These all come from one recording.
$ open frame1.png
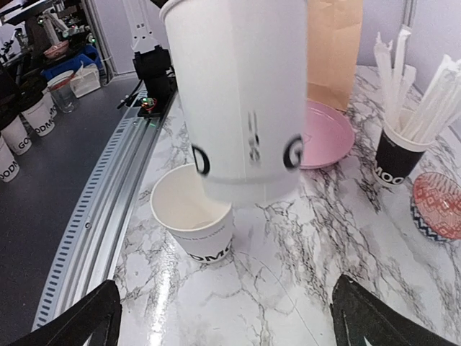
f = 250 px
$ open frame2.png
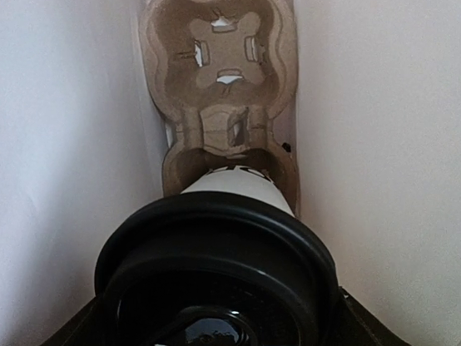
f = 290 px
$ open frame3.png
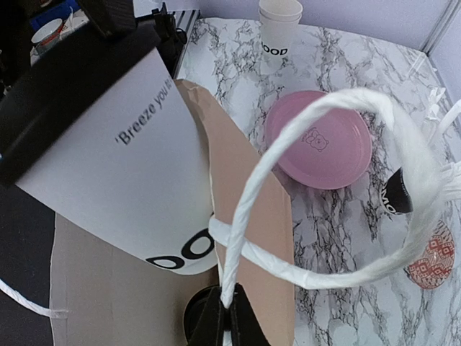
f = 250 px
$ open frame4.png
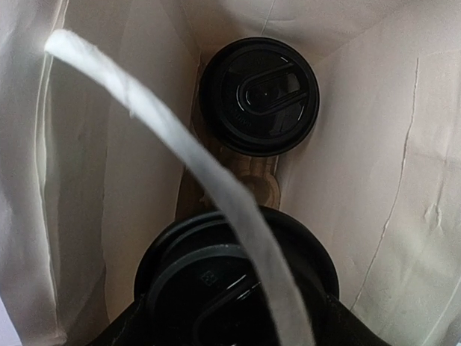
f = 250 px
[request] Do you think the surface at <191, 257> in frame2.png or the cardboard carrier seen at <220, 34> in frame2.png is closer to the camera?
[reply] The surface at <191, 257> in frame2.png
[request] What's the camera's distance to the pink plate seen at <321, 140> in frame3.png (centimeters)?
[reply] About 42.1 cm
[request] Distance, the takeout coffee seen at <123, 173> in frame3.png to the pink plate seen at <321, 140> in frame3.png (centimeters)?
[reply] About 40.9 cm
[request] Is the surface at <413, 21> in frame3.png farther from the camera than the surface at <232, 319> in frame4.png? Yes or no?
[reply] Yes
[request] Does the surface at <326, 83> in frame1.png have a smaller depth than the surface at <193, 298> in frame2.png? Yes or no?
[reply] No
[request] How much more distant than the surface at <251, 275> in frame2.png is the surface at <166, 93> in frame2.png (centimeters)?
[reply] About 11.0 cm
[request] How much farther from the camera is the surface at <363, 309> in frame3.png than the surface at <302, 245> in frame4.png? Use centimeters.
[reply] 21.8 cm
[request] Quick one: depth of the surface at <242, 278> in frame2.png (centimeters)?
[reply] About 7.0 cm
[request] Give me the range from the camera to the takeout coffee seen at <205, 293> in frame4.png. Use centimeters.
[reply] About 8.2 cm
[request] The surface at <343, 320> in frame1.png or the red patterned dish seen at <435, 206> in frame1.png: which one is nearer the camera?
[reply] The surface at <343, 320> in frame1.png
